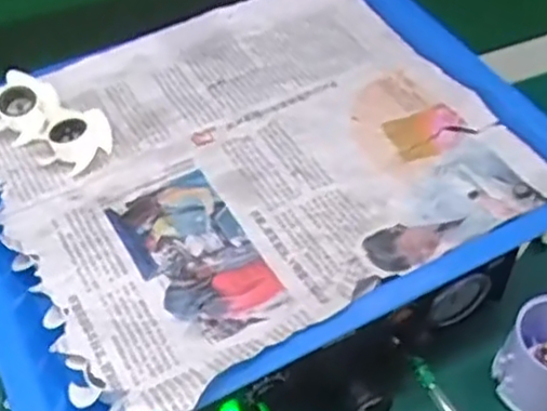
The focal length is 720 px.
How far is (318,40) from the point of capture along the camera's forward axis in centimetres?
49.5

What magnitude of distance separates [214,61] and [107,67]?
0.231 ft

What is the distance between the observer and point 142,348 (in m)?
0.347

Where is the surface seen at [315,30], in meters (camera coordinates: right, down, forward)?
(0.029, -0.120, 0.503)

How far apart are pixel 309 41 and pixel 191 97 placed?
0.093 m

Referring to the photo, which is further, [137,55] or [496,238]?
[137,55]

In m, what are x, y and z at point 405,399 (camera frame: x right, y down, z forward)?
(0.076, 0.111, 0.408)

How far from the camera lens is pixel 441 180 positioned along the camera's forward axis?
412 mm

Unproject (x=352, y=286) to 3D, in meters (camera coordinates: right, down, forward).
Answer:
(0.039, 0.040, 0.353)

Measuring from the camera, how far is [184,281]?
1.213ft

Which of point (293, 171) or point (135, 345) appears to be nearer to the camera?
point (135, 345)

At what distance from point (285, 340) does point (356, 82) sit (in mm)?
203

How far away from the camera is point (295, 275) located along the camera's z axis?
1.222 ft

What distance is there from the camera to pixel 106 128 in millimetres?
435

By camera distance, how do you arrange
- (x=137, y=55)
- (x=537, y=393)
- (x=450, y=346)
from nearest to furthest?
(x=537, y=393)
(x=450, y=346)
(x=137, y=55)

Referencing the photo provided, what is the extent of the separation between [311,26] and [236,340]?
252 millimetres

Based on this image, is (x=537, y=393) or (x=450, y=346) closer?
(x=537, y=393)

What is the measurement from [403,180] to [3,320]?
0.226m

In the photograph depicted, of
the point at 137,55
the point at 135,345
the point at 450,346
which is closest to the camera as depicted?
the point at 135,345

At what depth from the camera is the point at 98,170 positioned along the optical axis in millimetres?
428

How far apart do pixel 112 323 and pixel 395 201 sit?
165mm

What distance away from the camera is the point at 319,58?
0.486 meters

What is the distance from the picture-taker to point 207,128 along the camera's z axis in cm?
44.5
